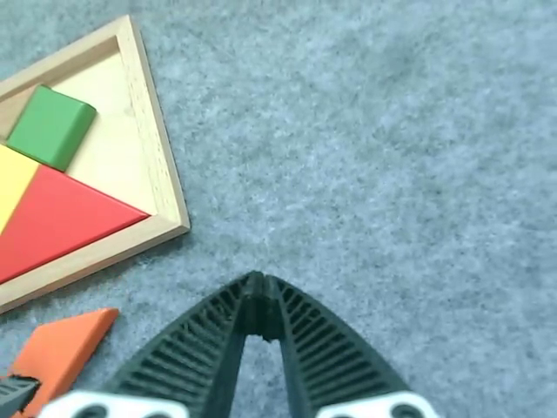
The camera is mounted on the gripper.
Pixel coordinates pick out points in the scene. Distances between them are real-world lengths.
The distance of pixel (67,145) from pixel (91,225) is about 4.7 cm.
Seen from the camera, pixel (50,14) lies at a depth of 23.1 cm.
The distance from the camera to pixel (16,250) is 17.7 cm.
